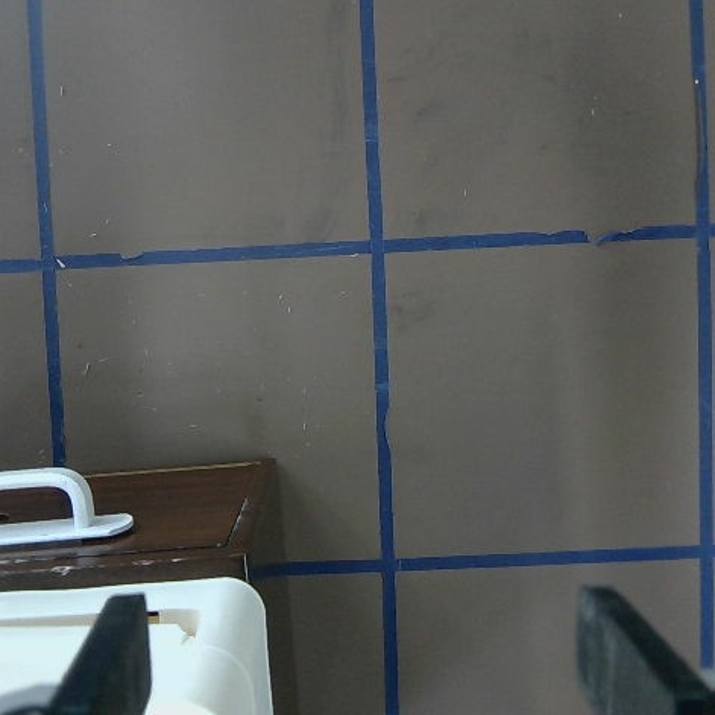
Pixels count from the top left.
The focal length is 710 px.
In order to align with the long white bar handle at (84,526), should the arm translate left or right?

left

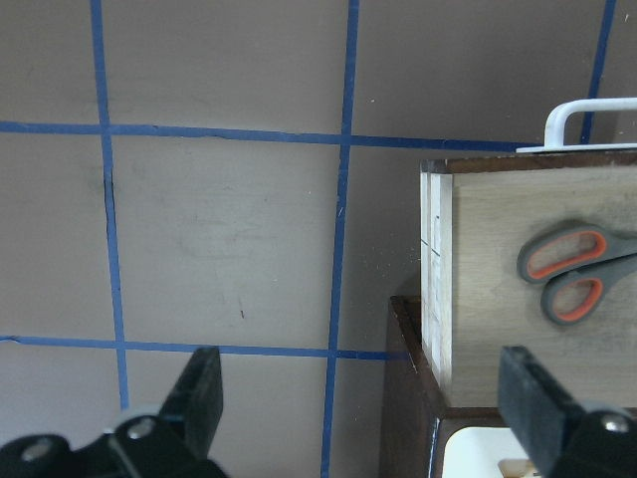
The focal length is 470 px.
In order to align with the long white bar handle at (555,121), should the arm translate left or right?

right

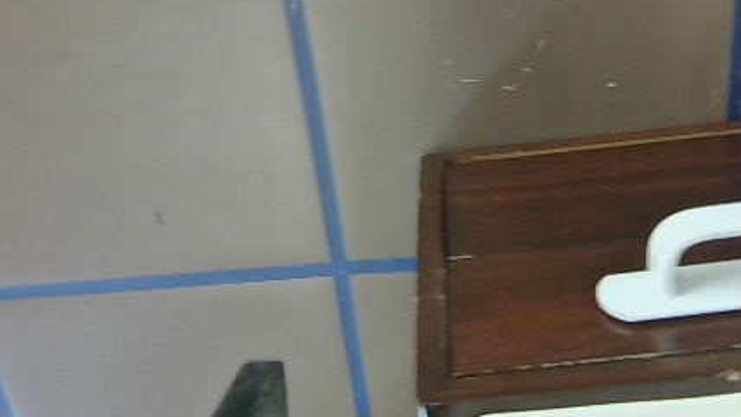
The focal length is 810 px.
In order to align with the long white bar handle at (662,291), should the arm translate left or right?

right

